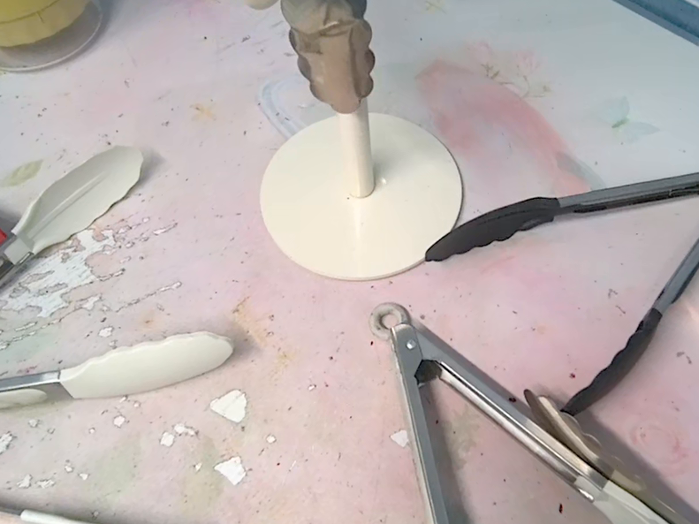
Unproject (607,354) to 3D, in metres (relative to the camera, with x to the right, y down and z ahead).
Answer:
(0.159, 0.054, 0.352)

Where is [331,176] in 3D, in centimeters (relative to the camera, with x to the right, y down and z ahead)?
(-1.0, -5.6, 43.4)

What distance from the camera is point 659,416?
0.33 m

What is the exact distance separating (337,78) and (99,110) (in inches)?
10.95

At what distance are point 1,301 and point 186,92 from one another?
0.20 meters

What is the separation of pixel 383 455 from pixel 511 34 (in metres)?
0.36

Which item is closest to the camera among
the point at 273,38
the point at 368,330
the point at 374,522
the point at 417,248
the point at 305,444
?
the point at 374,522

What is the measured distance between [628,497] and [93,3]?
1.746 ft

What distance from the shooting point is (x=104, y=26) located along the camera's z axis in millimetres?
550

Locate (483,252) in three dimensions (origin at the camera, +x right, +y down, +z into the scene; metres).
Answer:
(0.093, -0.005, 0.399)

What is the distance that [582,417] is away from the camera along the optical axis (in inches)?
13.04

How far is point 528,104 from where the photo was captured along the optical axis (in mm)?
471

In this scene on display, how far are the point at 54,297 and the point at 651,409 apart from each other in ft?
1.23

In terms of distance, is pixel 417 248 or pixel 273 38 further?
pixel 273 38

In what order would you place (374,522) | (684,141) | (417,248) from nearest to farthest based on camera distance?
(374,522), (417,248), (684,141)

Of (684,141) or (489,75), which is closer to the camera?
(684,141)

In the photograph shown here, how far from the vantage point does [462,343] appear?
0.36m

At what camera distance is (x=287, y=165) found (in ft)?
1.45

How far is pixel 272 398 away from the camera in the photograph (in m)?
0.35

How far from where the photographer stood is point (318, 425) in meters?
0.34

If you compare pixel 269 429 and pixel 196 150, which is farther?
pixel 196 150

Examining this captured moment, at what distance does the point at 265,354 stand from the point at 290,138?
166mm

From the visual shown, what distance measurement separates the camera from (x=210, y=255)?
0.41m
